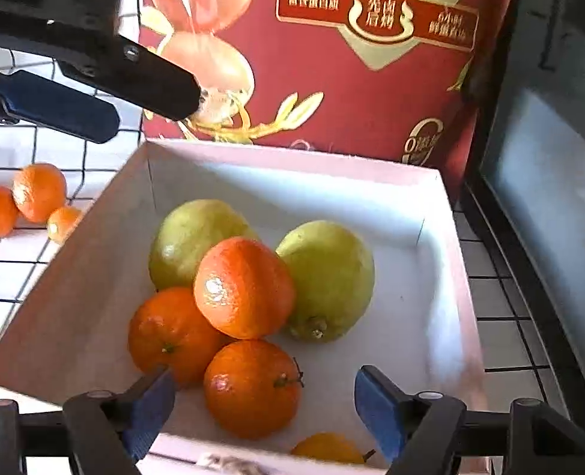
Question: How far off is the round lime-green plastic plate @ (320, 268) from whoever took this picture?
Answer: I can't find the round lime-green plastic plate in this picture.

